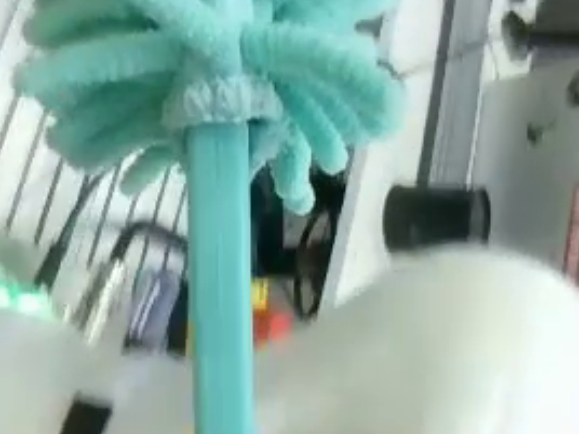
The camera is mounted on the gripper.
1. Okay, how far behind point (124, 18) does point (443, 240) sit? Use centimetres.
about 72.4 centimeters
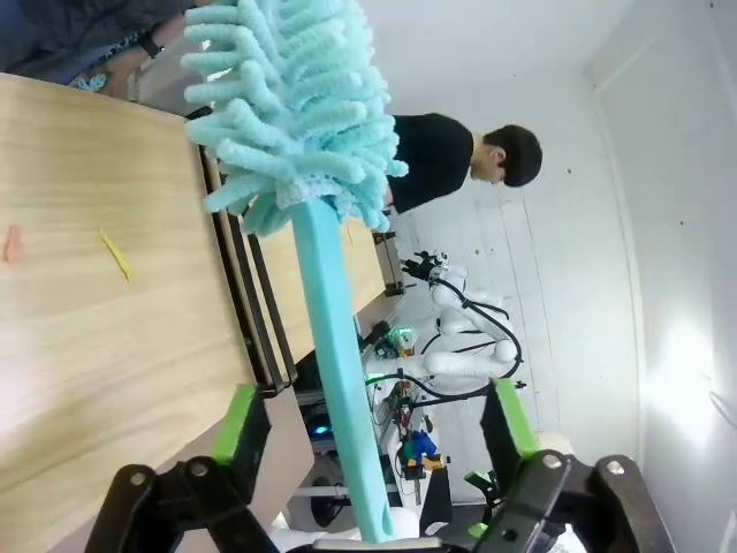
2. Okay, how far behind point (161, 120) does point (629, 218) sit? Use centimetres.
about 262.4 centimeters
